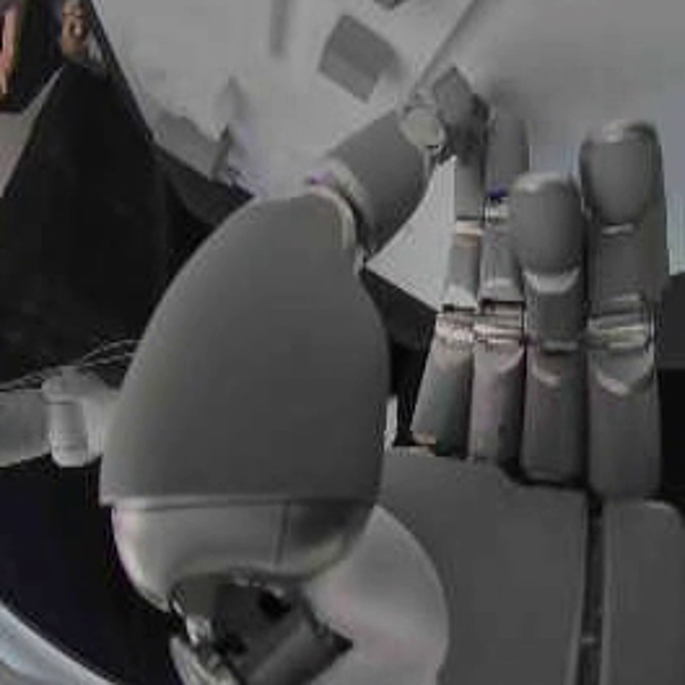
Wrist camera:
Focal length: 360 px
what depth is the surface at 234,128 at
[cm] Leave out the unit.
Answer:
24.8
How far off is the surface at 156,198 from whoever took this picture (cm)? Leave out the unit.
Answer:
132.6
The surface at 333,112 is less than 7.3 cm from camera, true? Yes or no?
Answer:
no
